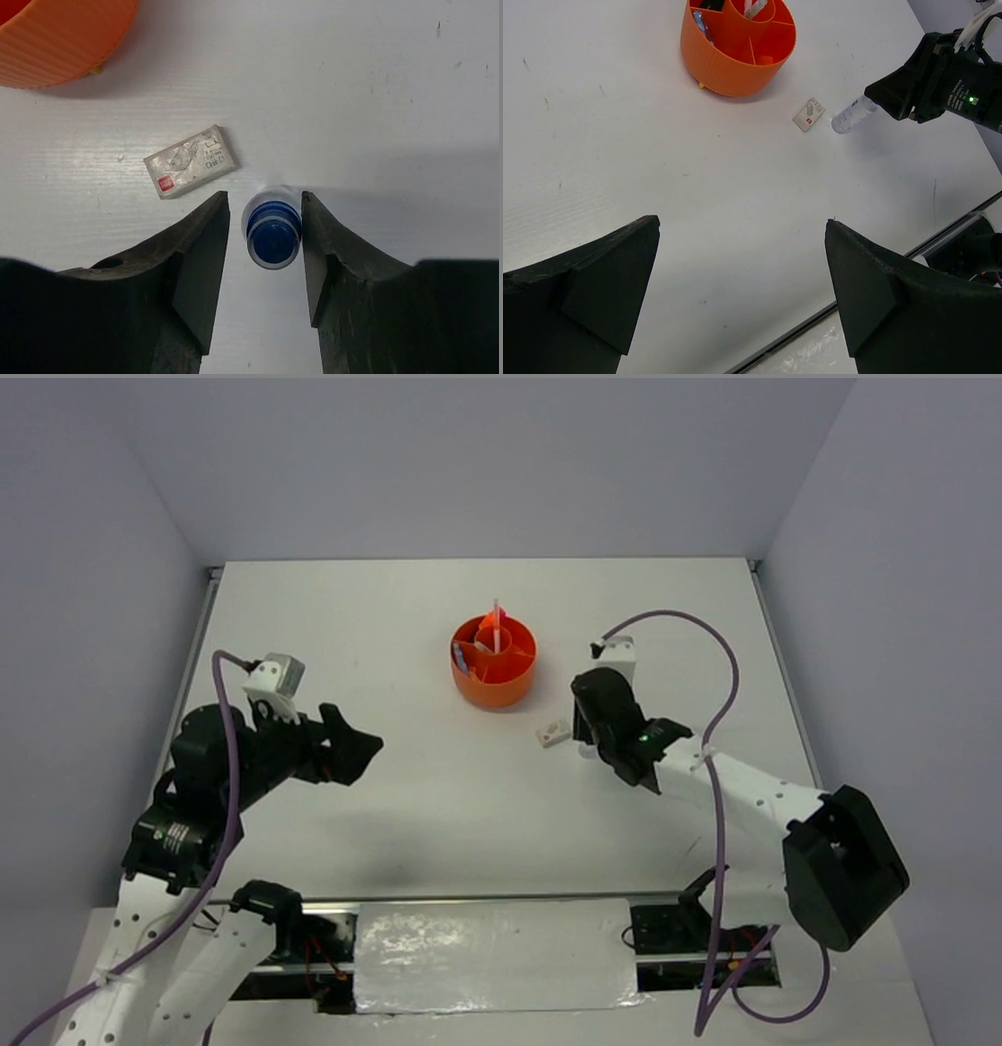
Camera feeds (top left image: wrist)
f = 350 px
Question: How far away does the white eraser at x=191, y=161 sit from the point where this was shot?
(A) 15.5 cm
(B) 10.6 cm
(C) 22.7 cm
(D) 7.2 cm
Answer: (C) 22.7 cm

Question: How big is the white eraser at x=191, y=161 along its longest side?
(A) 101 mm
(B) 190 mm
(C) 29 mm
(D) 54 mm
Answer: (D) 54 mm

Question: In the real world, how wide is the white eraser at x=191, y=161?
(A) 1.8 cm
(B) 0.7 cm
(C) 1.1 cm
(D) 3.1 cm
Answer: (D) 3.1 cm

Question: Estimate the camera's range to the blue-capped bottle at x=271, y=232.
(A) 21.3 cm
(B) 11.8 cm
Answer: (B) 11.8 cm

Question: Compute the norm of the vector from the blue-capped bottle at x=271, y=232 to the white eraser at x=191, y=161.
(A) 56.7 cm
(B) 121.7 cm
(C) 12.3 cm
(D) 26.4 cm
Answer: (C) 12.3 cm

